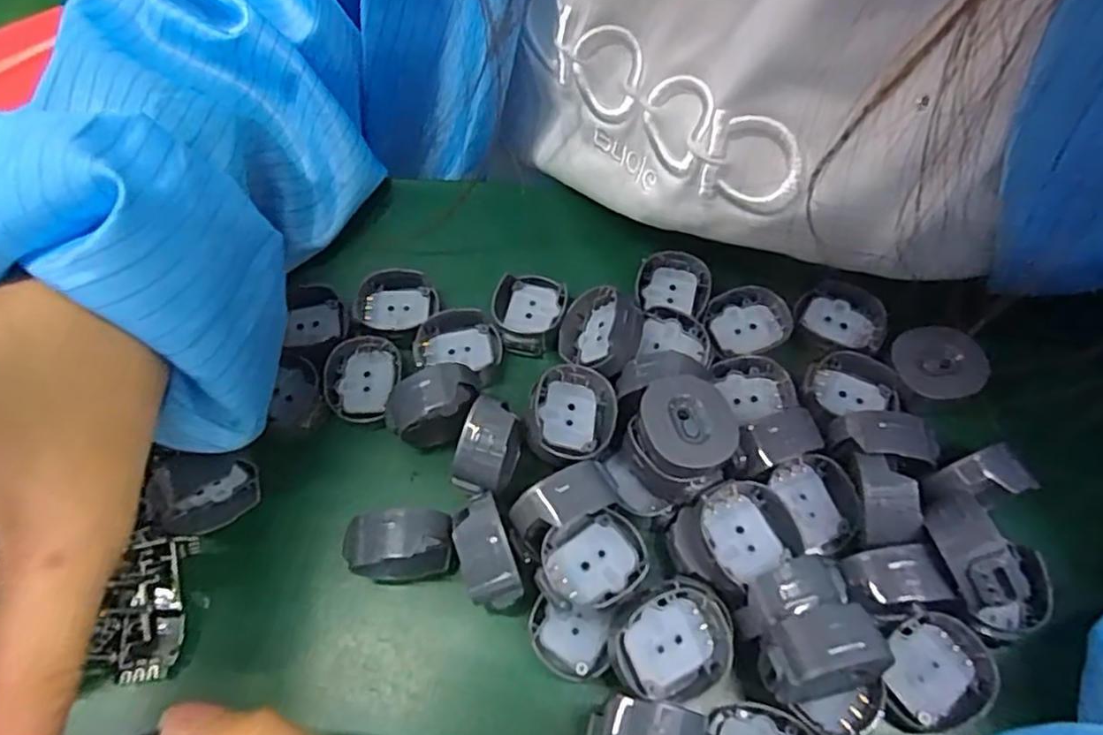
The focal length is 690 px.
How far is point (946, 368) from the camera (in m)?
0.208
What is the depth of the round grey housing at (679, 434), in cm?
19.5
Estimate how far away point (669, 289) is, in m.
0.234
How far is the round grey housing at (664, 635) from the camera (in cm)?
17.5
